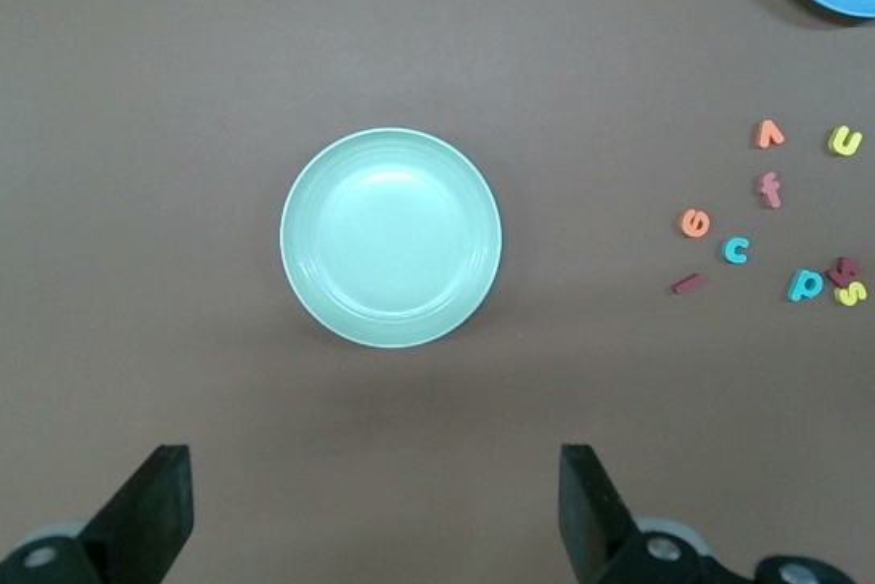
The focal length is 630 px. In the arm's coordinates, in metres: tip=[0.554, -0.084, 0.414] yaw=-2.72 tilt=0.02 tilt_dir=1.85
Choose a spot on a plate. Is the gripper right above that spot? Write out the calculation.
Plate: pixel (391, 224)
Going straight down, the gripper lands at: (407, 241)
Offset right in the image ≈ -0.014 m
Offset up in the image ≈ 0.016 m
Image right, in the arm's axes = (cos(yaw), sin(yaw)) = (cos(-2.72), sin(-2.72)) = (-0.912, -0.409)
Image up, in the arm's axes = (-sin(yaw), cos(yaw)) = (0.409, -0.912)
Move = offset right × image right + offset up × image up = -0.014 × (-0.912, -0.409) + 0.016 × (0.409, -0.912) = (0.019, -0.009) m
Target = tip + move = (0.554, -0.084) + (0.019, -0.009) = (0.573, -0.093) m
Distance to move = √(0.019² + (-0.009)²) = 0.021 m
Lined up (within 0.02 m)? 0.021 ≥ 0.02, so no
